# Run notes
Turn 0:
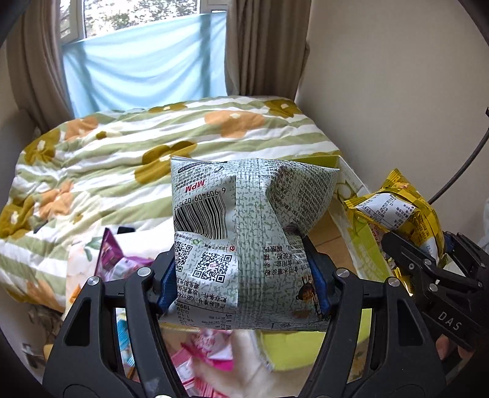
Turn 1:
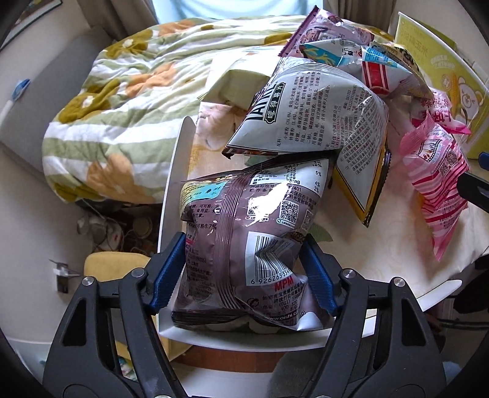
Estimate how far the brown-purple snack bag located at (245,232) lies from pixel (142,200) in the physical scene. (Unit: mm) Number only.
602
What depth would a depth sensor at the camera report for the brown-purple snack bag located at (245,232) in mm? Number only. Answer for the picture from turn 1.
85
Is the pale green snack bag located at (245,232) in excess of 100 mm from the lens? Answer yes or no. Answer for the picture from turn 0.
no
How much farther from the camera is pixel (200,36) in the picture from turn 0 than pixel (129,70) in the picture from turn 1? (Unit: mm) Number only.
326
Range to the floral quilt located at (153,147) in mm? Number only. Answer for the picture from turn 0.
776
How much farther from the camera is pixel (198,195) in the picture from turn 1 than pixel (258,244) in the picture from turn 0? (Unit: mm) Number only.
36
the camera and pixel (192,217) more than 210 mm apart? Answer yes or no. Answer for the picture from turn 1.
no
